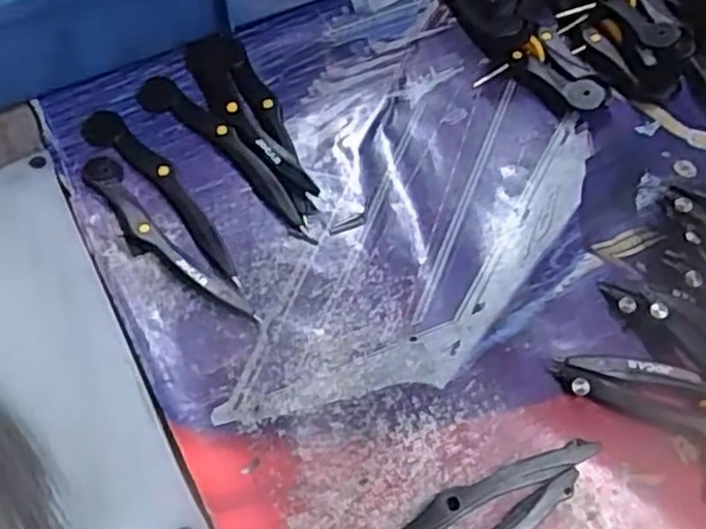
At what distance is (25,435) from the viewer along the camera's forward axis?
301 millimetres

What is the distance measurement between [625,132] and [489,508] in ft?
0.648

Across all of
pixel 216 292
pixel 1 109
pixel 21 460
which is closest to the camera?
pixel 21 460

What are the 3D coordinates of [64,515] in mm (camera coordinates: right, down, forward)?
(-110, 95, 286)

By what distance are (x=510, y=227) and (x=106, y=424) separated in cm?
19.6

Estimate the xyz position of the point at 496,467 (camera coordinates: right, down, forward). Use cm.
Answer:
(5.7, 8.1, 29.9)

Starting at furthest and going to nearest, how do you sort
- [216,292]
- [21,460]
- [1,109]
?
[1,109] → [216,292] → [21,460]

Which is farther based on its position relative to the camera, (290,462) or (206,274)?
(206,274)

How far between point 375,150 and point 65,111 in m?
0.156

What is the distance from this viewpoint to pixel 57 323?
0.320 meters

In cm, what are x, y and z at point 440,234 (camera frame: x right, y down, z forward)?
(4.1, -1.4, 34.8)

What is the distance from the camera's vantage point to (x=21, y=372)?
0.311 metres

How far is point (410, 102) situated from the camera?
38.4cm

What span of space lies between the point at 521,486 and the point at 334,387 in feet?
0.277

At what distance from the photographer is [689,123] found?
373 mm

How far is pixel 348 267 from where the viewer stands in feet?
1.126

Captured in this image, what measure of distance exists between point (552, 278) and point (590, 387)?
0.177 feet

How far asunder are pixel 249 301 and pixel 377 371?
65mm

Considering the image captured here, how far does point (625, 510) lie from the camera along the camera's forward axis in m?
0.293

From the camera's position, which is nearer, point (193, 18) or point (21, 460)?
point (21, 460)

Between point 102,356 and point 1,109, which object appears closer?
point 102,356

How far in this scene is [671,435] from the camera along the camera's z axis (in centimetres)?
30.6

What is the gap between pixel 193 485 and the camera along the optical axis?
0.962 feet
